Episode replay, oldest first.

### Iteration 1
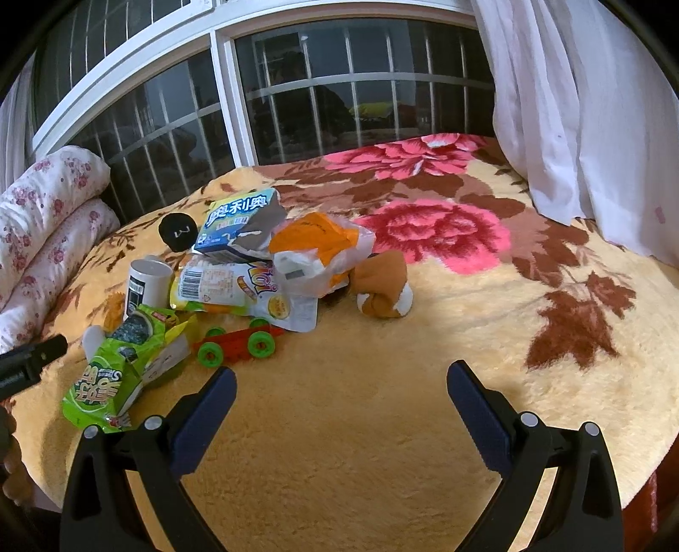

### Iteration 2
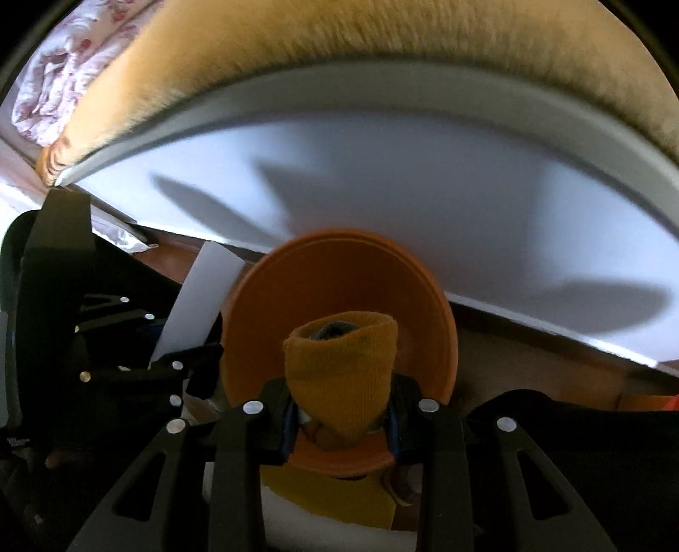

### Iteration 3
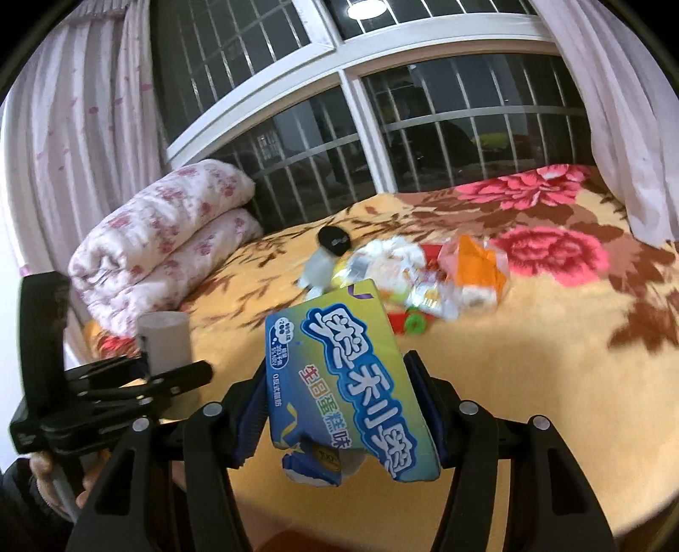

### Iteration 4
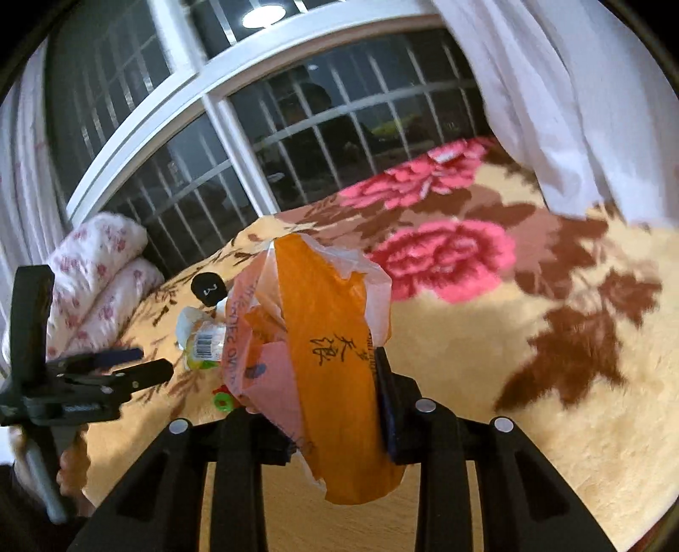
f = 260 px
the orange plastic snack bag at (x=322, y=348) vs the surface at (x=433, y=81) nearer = The orange plastic snack bag at (x=322, y=348).
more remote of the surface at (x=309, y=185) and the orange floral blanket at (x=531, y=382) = The surface at (x=309, y=185).
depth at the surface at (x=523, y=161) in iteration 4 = 320 mm.
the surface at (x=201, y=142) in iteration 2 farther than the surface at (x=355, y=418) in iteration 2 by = 89 mm.
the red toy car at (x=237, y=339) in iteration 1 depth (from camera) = 175 mm.
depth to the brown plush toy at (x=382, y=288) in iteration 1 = 180 mm.
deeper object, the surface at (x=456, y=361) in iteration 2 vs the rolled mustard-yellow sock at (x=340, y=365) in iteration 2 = The surface at (x=456, y=361) in iteration 2.
